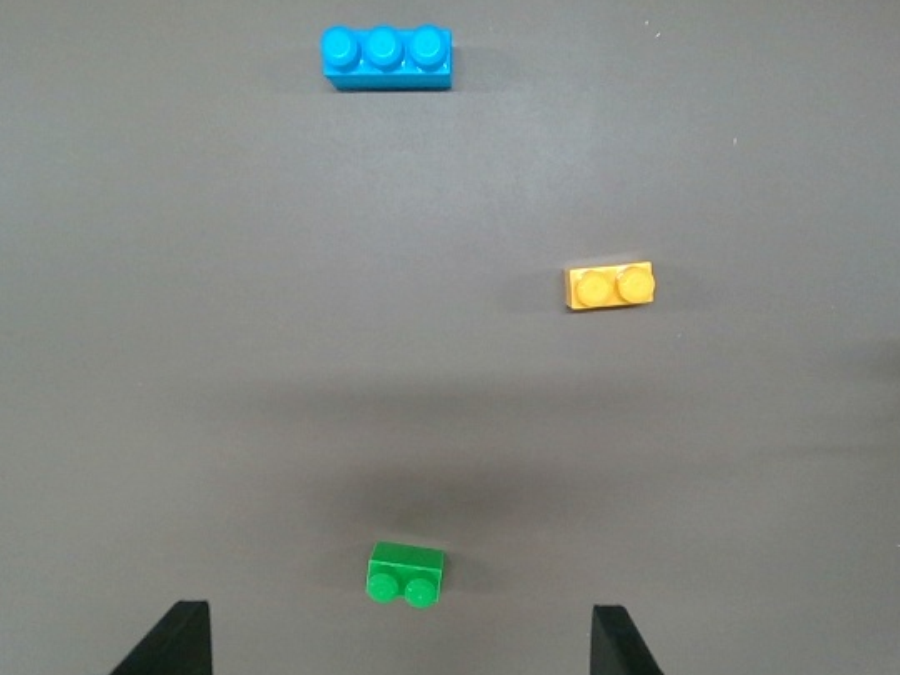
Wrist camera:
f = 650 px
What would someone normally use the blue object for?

It's a toy brick for snapping together with others to build things.

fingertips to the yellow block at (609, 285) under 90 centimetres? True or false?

True

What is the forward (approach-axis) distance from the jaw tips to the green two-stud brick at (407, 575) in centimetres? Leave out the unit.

37.6

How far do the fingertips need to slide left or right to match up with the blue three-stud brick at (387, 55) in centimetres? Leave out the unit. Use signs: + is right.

-3.1

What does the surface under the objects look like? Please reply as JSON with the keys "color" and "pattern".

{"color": "grey", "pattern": "plain"}

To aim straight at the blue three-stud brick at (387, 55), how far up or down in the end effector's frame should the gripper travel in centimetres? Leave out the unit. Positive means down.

-26.1

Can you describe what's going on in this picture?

Three plastic toy bricks, one blue, one yellow and one green, lie spread out on a plain grey surface. Two dark gripper fingers poke in at the bottom edge, on either side of the green brick.

